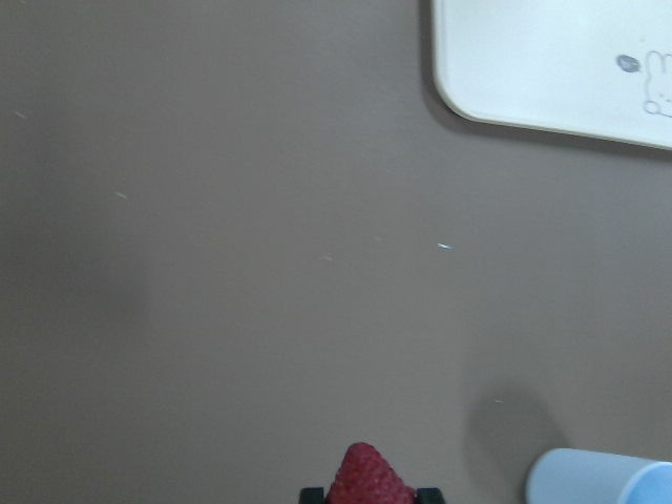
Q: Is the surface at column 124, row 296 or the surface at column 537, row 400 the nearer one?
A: The closer one is the surface at column 124, row 296.
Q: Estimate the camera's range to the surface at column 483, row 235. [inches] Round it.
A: About 14 inches.
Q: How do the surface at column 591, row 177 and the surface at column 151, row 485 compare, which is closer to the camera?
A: The closer one is the surface at column 151, row 485.
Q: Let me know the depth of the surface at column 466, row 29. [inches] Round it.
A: It's about 15 inches away.
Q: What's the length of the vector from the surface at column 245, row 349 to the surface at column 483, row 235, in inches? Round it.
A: Roughly 8 inches in a straight line.
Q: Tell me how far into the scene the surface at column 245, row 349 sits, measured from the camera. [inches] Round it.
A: Somewhere near 11 inches.
